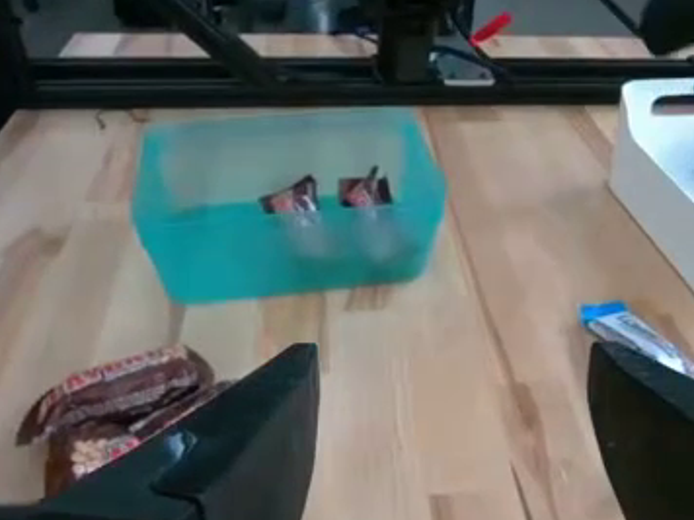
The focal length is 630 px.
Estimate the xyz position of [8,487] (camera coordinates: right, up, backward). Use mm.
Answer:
(-156, -106, -310)

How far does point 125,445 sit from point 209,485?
26.3 centimetres

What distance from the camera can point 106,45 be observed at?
0.731m

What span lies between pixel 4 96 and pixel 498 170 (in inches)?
17.27

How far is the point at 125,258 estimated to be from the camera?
441mm

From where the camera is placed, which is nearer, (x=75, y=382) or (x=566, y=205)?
(x=75, y=382)

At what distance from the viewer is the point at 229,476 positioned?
66 mm

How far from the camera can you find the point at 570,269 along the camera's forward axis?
0.425 metres

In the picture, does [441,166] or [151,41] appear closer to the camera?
[441,166]

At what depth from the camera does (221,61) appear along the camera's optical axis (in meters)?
0.592

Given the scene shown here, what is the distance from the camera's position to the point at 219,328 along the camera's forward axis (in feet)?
1.273

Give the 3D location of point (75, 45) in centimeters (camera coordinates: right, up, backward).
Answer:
(-29.5, 23.5, -73.0)

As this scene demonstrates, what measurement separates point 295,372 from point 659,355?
11.73 inches

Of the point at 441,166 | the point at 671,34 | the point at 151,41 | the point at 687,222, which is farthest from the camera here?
the point at 151,41

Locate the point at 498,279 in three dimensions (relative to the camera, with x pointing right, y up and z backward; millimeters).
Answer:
(102, -13, -419)

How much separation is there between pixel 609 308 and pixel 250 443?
1.166ft

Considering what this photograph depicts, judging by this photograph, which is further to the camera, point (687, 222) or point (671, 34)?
point (687, 222)

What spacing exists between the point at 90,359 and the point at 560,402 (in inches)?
10.35

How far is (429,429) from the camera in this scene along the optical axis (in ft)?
1.078

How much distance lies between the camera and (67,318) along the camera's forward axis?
398 mm

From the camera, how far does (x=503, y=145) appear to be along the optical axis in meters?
0.560

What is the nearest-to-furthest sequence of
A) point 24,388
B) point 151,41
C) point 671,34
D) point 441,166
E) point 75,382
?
point 671,34 → point 75,382 → point 24,388 → point 441,166 → point 151,41

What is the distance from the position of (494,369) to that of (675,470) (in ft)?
0.946
